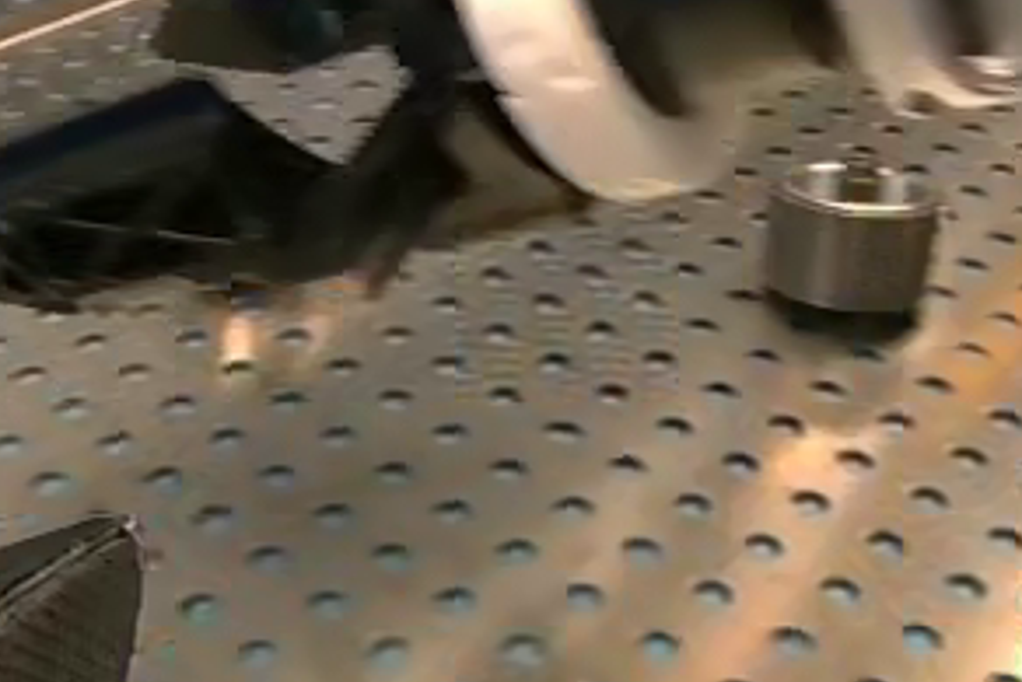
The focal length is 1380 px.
What would you say the width of the roller is? Report lengths in centimetres. Round it. Format: JSON Answer: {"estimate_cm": 3}
Need depth of the roller from the camera. Report lengths in centimetres. Round it. Format: JSON Answer: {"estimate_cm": 29}
